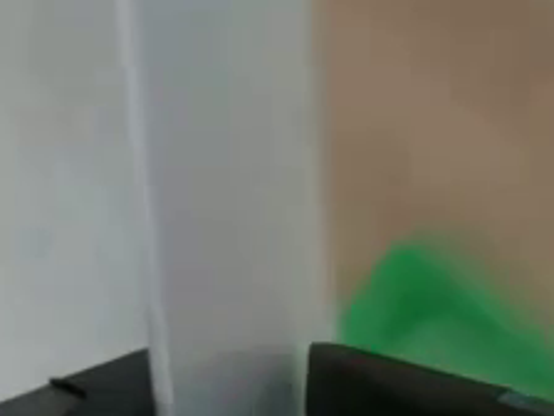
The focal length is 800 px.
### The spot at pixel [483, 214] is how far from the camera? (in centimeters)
33.5 centimeters

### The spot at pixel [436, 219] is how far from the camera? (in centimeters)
33.8 centimeters

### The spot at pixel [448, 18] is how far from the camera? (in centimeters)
33.8 centimeters

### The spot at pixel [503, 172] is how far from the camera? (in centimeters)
33.3 centimeters

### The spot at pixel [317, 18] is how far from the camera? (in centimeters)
34.9 centimeters

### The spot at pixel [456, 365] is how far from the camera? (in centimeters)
33.7 centimeters

